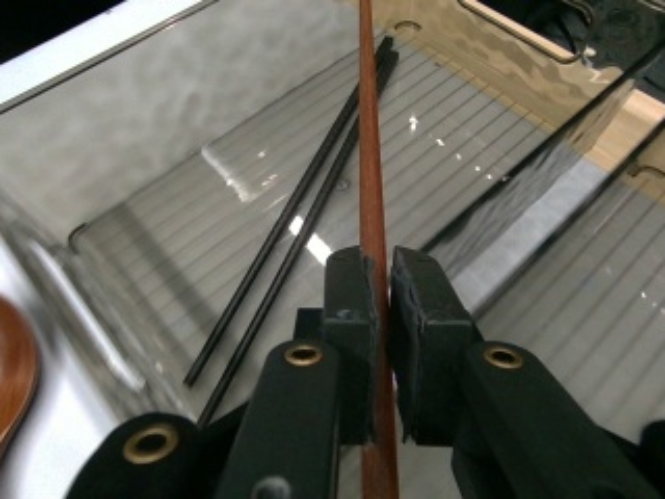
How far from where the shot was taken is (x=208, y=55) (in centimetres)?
22.2

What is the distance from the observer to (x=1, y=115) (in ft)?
0.570

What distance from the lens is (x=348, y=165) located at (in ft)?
0.807

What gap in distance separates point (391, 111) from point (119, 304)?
0.181 m

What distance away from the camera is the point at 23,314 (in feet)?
0.653

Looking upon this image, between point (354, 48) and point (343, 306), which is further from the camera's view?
point (354, 48)

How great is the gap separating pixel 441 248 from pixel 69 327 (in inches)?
4.61

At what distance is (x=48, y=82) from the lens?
181mm

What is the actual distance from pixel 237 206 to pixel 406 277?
16.4 centimetres

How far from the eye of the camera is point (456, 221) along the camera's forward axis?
0.469 feet

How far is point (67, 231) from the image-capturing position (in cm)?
22.9

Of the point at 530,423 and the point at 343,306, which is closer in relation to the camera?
the point at 530,423

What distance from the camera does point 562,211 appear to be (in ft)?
0.754

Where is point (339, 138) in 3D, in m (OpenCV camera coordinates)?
(0.004, -0.063, 0.256)

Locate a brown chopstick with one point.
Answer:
(370, 156)

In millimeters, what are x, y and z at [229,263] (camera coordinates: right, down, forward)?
(-51, 7, 222)

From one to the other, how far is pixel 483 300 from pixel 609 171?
0.107 metres

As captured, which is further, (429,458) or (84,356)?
(429,458)
